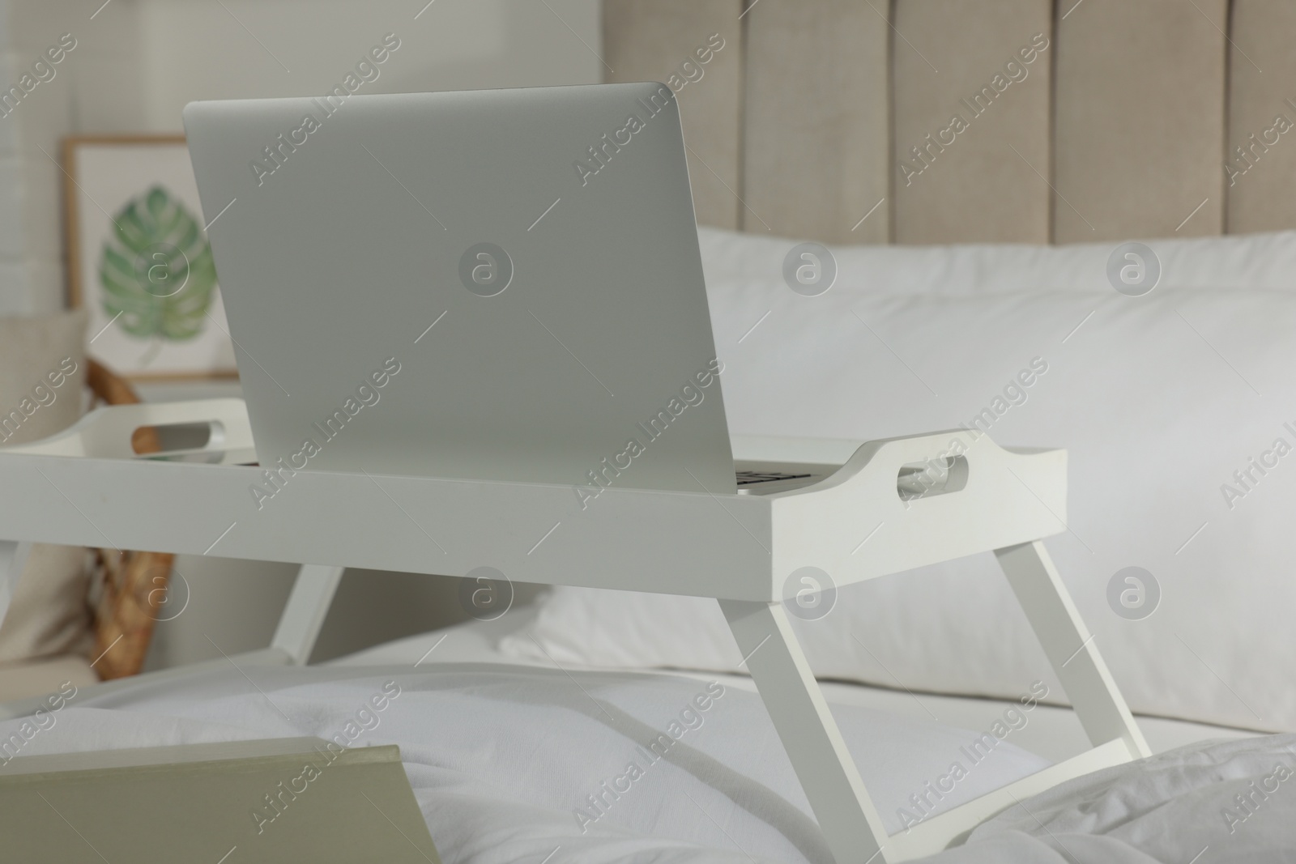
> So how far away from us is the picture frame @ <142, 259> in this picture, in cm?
255.4 cm
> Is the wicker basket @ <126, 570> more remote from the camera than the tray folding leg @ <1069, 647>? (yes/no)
yes
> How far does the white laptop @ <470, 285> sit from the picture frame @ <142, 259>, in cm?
131.1 cm
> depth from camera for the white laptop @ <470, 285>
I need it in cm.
135.6 cm
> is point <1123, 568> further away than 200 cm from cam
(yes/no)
no
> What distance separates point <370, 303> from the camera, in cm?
140.4 cm
